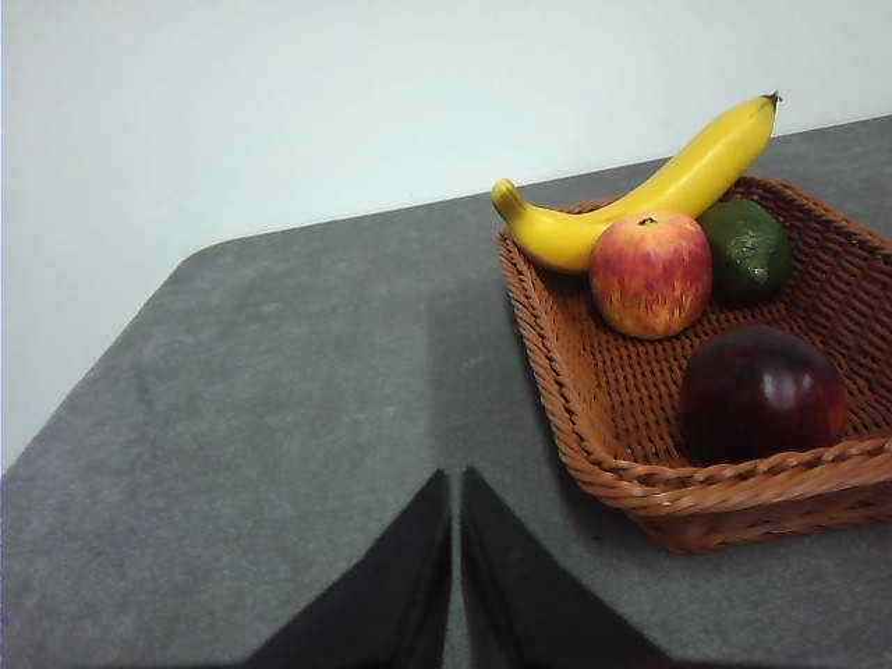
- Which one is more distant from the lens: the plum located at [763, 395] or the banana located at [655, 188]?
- The banana.
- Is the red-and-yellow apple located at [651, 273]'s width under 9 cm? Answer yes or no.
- Yes.
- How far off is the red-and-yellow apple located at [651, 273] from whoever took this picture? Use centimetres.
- Around 35 cm.
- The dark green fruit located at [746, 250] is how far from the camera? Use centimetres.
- Around 37 cm.
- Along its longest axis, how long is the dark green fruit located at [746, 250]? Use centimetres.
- Around 7 cm.
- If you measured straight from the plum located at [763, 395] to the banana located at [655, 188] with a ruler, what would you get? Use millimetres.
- Around 205 mm.
